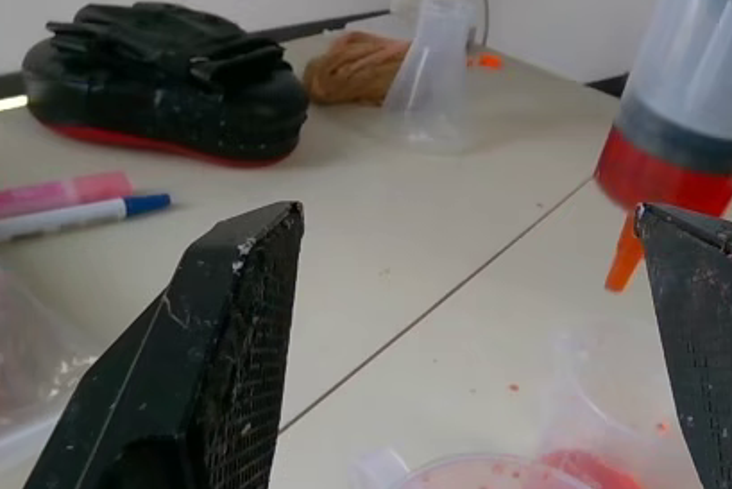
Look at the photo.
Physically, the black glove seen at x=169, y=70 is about 22.2 cm in length.
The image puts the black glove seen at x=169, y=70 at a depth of 51.6 cm.
